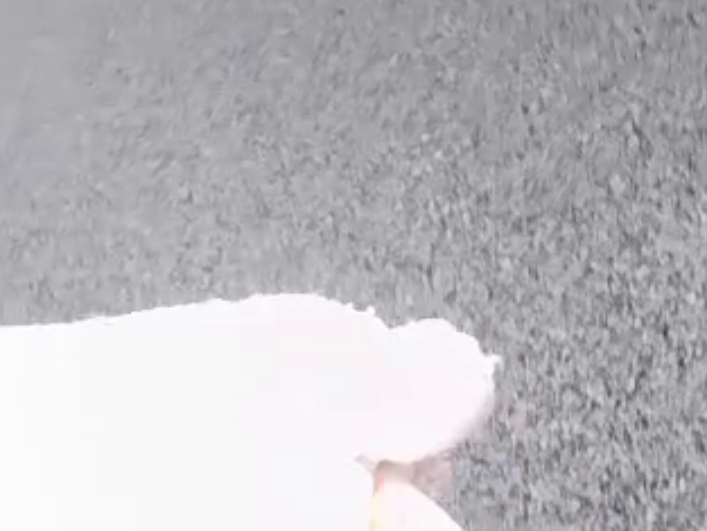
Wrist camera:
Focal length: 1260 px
Tell me the distance from the viewpoint to the point at (x=186, y=301). Answer: ~26.9 centimeters.
What depth would a depth sensor at the camera report for the point at (x=71, y=172)? Answer: ~33.6 centimeters.
Report the depth value at the point at (x=129, y=37). Answer: ~35.9 centimeters.
Estimate the distance between the camera and the point at (x=303, y=55). Answer: ~29.2 centimeters.
what is distance of the point at (x=391, y=25) to the camera Answer: ~27.6 centimeters.
How distant is the point at (x=71, y=172) from the point at (x=303, y=55)? Answer: ~8.2 centimeters.
Judging from the image, how far is the point at (x=267, y=125) from the point at (x=647, y=195)? Answer: ~10.9 centimeters.
